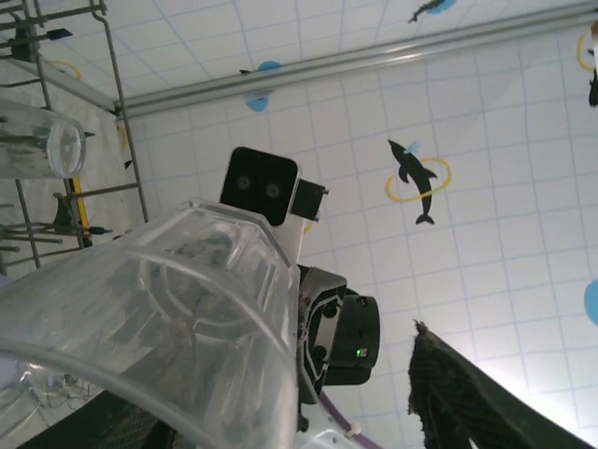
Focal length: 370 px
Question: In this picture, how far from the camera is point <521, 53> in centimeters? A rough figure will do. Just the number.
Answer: 72

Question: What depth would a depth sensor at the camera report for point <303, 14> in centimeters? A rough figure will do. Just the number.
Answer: 56

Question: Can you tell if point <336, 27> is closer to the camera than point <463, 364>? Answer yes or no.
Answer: no

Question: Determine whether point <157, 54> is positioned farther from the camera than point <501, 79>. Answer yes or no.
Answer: no

